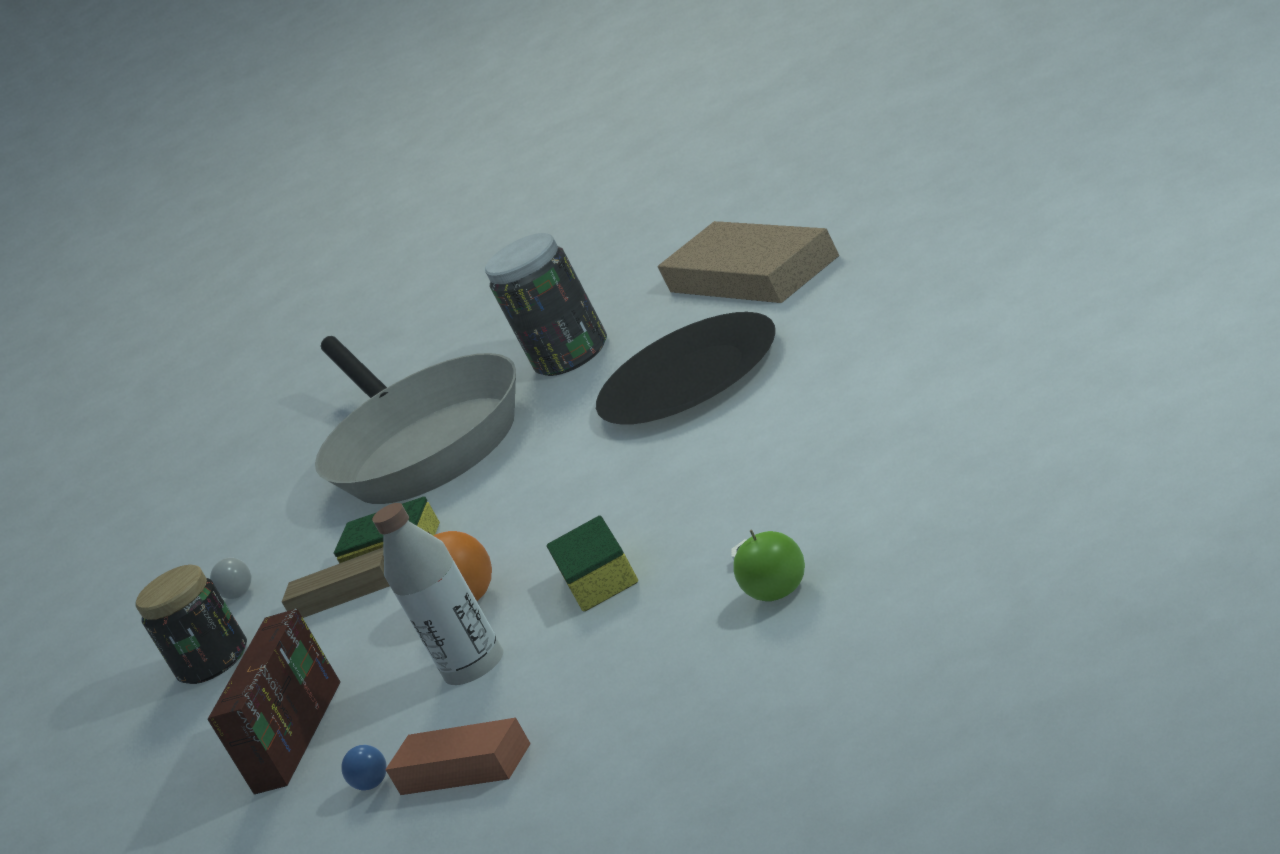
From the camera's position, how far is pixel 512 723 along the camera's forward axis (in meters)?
2.589

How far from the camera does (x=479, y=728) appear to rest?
2.607 metres

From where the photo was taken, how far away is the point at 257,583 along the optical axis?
315.9 centimetres

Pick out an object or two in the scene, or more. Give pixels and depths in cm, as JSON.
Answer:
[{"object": "bottle", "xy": [436, 599], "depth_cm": 271.9}]

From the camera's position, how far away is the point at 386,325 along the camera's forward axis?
3.646m

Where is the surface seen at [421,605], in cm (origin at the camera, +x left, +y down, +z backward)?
(19.6, 16.0, -272.1)

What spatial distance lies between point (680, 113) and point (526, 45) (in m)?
0.611

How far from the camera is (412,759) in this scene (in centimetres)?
261.3

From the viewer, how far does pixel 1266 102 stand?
3062mm

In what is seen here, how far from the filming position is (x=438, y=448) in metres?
3.241

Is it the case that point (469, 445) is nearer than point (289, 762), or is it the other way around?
point (289, 762)

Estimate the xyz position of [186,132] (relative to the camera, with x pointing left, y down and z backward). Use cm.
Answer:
(71.7, -46.6, -479.8)

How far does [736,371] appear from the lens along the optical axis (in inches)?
120.37

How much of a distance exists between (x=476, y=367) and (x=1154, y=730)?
126.3cm

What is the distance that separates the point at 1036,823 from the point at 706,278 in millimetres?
1189

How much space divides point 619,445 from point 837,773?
2.508 feet

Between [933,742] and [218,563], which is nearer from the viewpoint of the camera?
[933,742]
